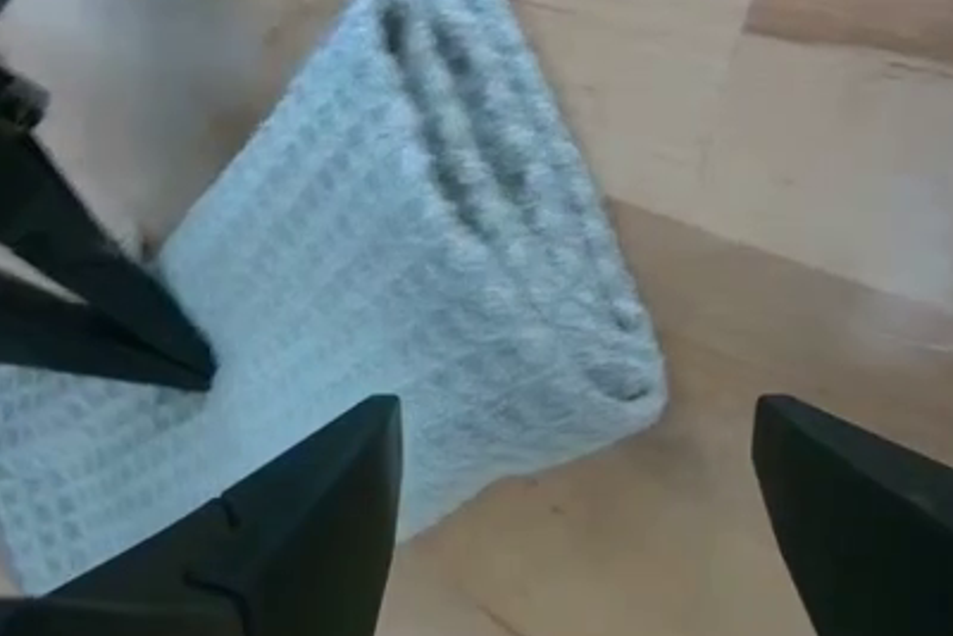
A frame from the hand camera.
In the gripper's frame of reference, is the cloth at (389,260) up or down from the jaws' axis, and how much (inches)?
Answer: Up: 0.4 in.
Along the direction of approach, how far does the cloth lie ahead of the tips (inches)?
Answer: 1.7 in.
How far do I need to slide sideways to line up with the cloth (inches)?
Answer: Left: 1.4 in.
